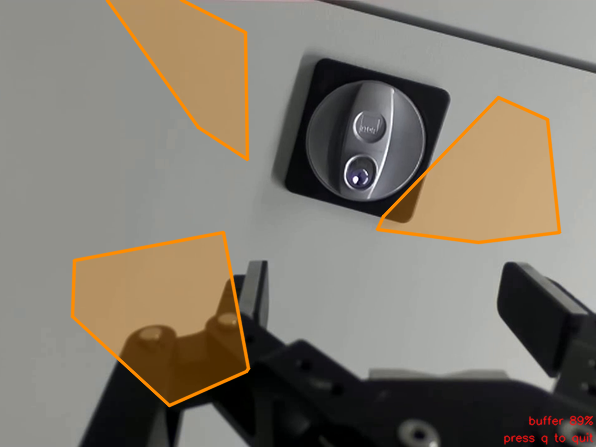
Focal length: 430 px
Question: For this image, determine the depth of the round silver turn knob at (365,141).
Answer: Approx. 25.9 centimetres

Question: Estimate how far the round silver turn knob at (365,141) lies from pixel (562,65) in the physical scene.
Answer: Approx. 13.1 centimetres

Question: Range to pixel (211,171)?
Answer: Approx. 28.4 centimetres

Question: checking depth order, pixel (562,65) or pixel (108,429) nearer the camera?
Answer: Pixel (108,429)

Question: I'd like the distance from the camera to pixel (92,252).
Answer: Approx. 29.8 centimetres

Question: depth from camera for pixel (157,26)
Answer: Approx. 27.4 centimetres

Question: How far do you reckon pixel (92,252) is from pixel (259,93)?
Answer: Approx. 16.0 centimetres

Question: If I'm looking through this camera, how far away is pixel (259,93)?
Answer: Approx. 27.4 centimetres

